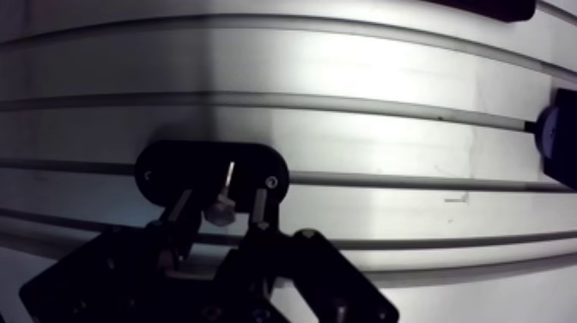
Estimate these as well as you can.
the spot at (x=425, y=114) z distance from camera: 21.0 cm
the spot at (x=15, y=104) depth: 20.1 cm
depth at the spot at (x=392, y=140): 20.9 cm
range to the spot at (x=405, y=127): 20.7 cm
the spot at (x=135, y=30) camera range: 18.8 cm
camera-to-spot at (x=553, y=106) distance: 19.7 cm
